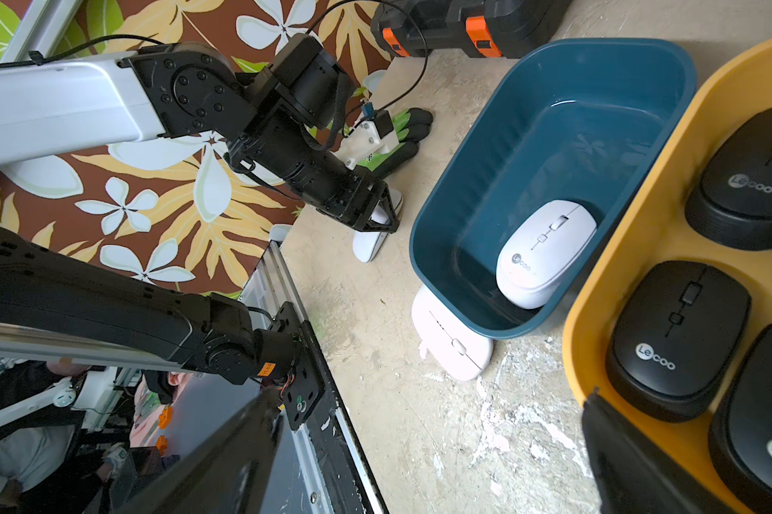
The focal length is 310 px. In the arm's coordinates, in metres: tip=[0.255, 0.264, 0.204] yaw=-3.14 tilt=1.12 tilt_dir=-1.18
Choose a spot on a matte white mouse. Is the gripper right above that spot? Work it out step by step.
Matte white mouse: at (550, 240)
Where the gripper would land: (589, 424)
Offset right in the picture ~ 0.008 m, ignoring height (the point only appears left of the landing spot because of the viewpoint)
Offset up in the picture ~ 0.127 m
Picture right, in the arm's axes = (cos(yaw), sin(yaw)) = (cos(-3.14), sin(-3.14)) = (-1.000, -0.002)
Picture up, in the arm's axes = (-sin(yaw), cos(yaw)) = (0.002, -1.000)
Move = offset right * picture right + offset up * picture up = 0.008 * (-1.000, -0.002) + 0.127 * (0.002, -1.000) = (-0.008, -0.127) m
Goal = tip + move = (0.255, 0.264) + (-0.008, -0.127) = (0.247, 0.137) m
Length of the move = sqrt((-0.008)**2 + (-0.127)**2) = 0.127 m
Lined up (within 0.02 m)? 0.127 >= 0.02, so no
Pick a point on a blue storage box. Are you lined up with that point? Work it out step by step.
Blue storage box: at (574, 124)
Where the gripper would land: (589, 424)
Offset right in the picture ~ 0.049 m, ignoring height (the point only appears left of the landing spot because of the viewpoint)
Offset up in the picture ~ 0.247 m
Picture right, in the arm's axes = (cos(yaw), sin(yaw)) = (cos(-3.14), sin(-3.14)) = (-1.000, -0.002)
Picture up, in the arm's axes = (-sin(yaw), cos(yaw)) = (0.002, -1.000)
Move = offset right * picture right + offset up * picture up = 0.049 * (-1.000, -0.002) + 0.247 * (0.002, -1.000) = (-0.049, -0.247) m
Goal = tip + move = (0.255, 0.264) + (-0.049, -0.247) = (0.206, 0.017) m
Length of the move = sqrt((-0.049)**2 + (-0.247)**2) = 0.252 m
Lined up (within 0.02 m)? 0.252 >= 0.02, so no
